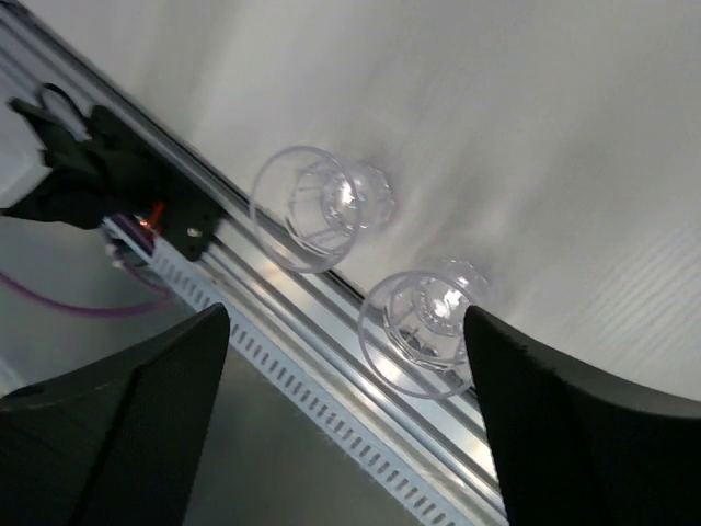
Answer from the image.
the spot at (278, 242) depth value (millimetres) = 401
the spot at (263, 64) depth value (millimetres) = 371
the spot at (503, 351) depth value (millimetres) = 112
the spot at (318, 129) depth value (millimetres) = 361
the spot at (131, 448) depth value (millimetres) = 85
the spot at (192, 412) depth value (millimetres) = 117
